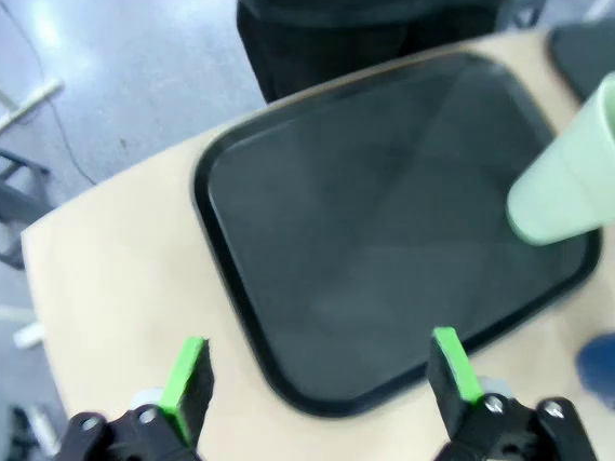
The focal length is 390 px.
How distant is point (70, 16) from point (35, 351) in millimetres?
1601

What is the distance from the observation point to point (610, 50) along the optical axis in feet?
1.249

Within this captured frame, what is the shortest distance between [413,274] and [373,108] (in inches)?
6.25

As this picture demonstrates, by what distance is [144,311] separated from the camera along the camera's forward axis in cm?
31.4

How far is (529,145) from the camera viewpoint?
1.118 ft

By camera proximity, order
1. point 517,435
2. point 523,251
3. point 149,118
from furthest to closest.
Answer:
point 149,118, point 523,251, point 517,435

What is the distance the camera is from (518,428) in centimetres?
8.3

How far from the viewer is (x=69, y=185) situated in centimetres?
131.3

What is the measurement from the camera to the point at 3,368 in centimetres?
116.7

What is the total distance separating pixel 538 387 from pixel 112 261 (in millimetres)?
398

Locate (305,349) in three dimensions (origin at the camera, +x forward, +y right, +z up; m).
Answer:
(0.300, -0.002, -0.094)

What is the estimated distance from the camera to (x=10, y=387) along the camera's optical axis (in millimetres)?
1150

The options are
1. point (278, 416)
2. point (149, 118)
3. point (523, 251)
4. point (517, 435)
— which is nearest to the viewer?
point (517, 435)

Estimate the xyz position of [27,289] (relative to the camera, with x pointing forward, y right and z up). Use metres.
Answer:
(1.241, -1.094, -0.227)

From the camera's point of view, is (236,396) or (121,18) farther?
(121,18)

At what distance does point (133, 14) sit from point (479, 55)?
173.0cm

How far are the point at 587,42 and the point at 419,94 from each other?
0.945 feet

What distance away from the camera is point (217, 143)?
338mm

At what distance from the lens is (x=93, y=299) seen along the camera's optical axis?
12.47 inches

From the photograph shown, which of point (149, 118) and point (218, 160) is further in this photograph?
point (149, 118)

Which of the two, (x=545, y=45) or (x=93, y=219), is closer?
(x=93, y=219)

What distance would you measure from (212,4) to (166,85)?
0.465m

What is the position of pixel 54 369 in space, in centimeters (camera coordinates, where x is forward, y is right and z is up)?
(30.2, -24.2, -13.1)
